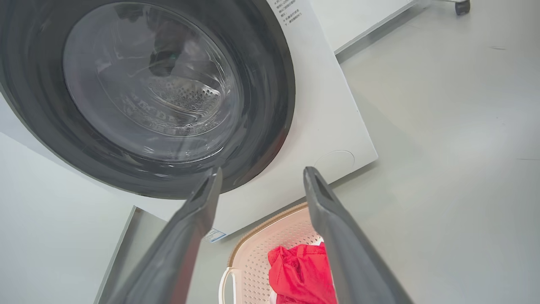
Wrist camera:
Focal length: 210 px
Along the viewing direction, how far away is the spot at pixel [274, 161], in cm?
50.6 centimeters
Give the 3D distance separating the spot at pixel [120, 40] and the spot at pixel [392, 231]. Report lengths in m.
0.641 meters
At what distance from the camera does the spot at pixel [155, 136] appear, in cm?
47.2 centimeters
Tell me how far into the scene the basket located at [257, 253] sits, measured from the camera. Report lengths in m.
0.511 meters
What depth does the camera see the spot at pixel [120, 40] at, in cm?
34.0 centimeters
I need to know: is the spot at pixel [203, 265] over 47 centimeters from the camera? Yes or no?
Yes
